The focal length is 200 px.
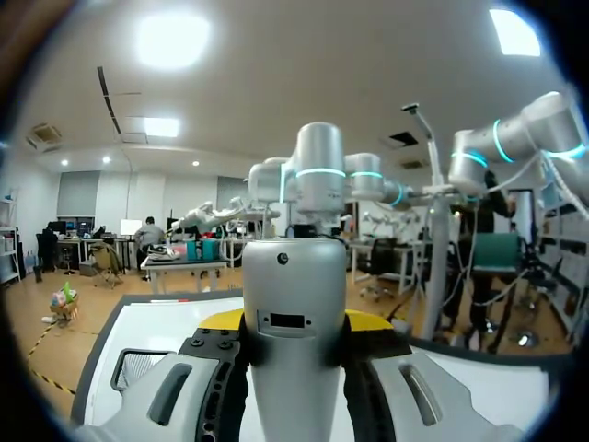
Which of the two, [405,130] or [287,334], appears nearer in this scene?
[287,334]

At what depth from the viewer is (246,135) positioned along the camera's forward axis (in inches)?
119.99

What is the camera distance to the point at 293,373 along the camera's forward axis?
2.75 inches

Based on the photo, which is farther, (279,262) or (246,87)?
(246,87)

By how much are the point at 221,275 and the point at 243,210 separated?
8.703ft

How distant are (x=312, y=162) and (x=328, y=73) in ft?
6.394

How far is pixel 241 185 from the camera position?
4972 mm

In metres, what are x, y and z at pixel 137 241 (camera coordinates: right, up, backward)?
(-3.195, -0.270, -2.873)

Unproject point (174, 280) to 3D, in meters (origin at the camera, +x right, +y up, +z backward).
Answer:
(-2.269, -0.952, -2.934)

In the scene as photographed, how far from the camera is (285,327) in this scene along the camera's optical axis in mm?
72

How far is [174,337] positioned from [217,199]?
476.1 centimetres

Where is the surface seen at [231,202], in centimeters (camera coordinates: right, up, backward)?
(-56.2, 21.5, -154.4)

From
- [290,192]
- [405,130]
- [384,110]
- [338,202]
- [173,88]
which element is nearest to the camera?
[338,202]

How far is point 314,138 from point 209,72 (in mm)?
2057

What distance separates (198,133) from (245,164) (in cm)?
158.6

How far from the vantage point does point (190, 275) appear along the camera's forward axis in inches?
134.31

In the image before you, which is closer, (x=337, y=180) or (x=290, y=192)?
(x=337, y=180)

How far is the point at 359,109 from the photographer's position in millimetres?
2180

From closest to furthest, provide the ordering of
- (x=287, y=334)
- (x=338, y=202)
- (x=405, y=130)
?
(x=287, y=334)
(x=338, y=202)
(x=405, y=130)

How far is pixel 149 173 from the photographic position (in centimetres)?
361.4

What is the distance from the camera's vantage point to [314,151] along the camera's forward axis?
1.152 feet

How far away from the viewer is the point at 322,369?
0.072 metres

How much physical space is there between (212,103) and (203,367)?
110.68 inches
